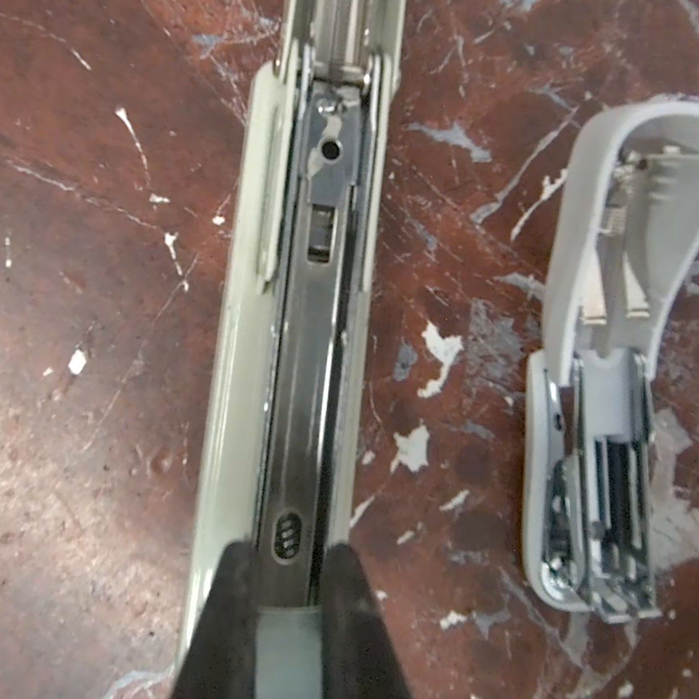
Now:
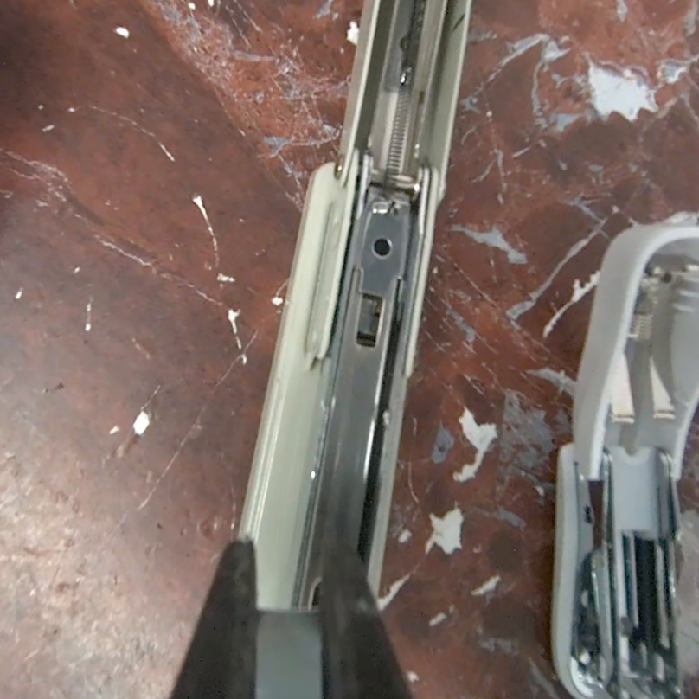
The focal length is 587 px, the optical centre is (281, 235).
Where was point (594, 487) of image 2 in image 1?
[565, 394]
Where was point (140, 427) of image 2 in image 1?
[76, 367]
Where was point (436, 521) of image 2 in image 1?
[401, 440]
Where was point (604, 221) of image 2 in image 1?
[575, 110]
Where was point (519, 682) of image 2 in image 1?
[490, 591]
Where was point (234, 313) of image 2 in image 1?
[171, 237]
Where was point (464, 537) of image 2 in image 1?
[430, 454]
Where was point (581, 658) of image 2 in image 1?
[552, 564]
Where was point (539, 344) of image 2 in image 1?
[506, 248]
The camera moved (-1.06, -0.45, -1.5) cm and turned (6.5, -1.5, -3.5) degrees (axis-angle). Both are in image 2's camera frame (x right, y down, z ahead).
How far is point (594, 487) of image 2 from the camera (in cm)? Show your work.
In image 1: (565, 394)
Lens distortion: small, but non-square pixels can throw off triangulation
Estimated depth ≈ 14.5 cm
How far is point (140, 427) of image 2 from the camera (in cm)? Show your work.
In image 1: (76, 367)
Lens distortion: small, but non-square pixels can throw off triangulation
Estimated depth ≈ 14.9 cm
